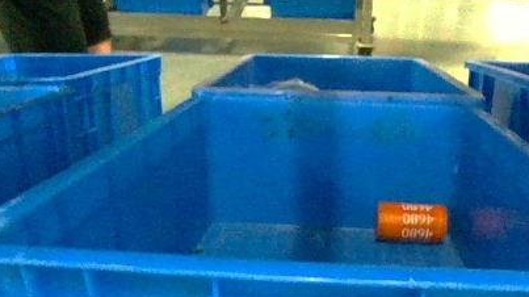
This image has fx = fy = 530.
In reality, the orange cap at 402,221 is 4.1 centimeters wide.
End to end, the orange cap at 402,221 spans about 7.9 centimeters.
The camera's distance to the orange cap at 402,221 comes out to 58.8 centimeters.
